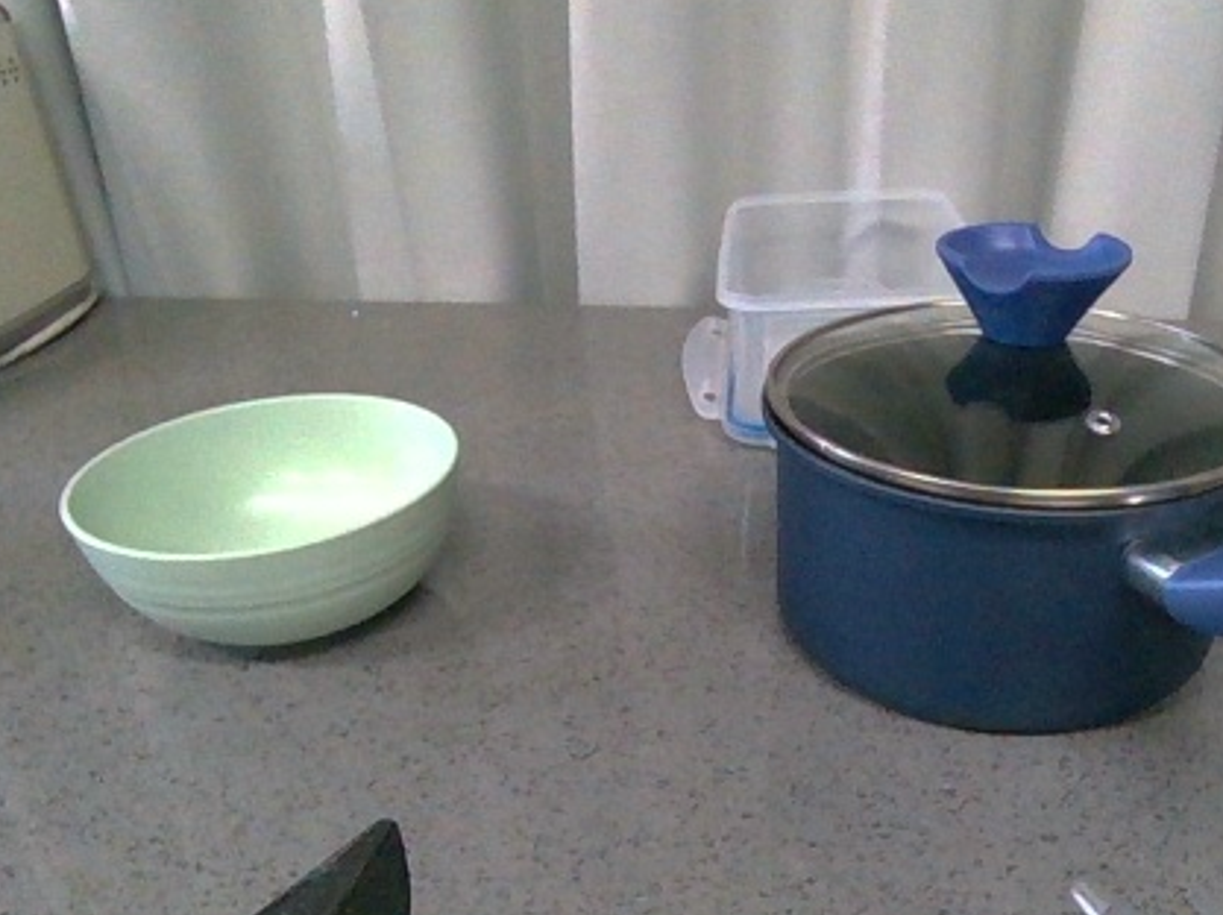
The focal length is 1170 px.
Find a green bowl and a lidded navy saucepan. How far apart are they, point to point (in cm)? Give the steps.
Green bowl: pixel (259, 514), depth ≈ 47.6 cm
Lidded navy saucepan: pixel (1016, 564), depth ≈ 34.0 cm
Offset in the image plane ≈ 28.1 cm
Depth offset = 47.6 - 34.0 = 13.6 cm
Straight-line distance = √(offset in the image plane² + depth offset²) = √(28.1² + 13.6²) = 31.2 cm
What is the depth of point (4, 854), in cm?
33.2
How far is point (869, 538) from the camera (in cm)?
35.9
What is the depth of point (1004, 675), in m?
0.362
